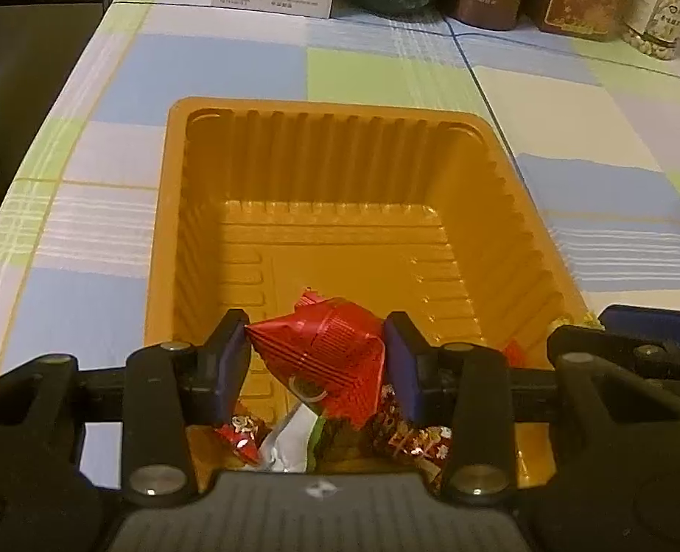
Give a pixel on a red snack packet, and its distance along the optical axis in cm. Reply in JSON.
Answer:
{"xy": [327, 353], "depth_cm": 14.7}

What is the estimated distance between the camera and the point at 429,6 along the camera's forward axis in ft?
2.013

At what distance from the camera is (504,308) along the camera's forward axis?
310 millimetres

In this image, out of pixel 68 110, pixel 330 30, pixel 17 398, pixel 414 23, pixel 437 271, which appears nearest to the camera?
pixel 17 398

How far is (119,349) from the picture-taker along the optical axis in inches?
10.94

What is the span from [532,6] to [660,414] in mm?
687

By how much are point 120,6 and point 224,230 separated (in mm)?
345

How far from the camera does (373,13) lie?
57.3cm

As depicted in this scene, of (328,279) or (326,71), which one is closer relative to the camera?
(328,279)

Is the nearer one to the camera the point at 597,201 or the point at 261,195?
the point at 261,195

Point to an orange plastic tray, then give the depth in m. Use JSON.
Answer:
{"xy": [342, 165], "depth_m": 0.356}

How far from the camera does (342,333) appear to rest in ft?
0.477

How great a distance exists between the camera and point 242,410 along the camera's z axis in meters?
0.258

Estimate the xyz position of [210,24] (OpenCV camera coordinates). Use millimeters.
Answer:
(-132, -252, 504)

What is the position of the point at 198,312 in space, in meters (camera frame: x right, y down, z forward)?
(-0.070, 0.019, 0.267)

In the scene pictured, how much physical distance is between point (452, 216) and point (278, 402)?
0.178 m

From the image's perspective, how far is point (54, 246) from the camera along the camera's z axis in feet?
1.013

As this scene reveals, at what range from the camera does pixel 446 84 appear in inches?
19.80

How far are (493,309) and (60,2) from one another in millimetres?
749
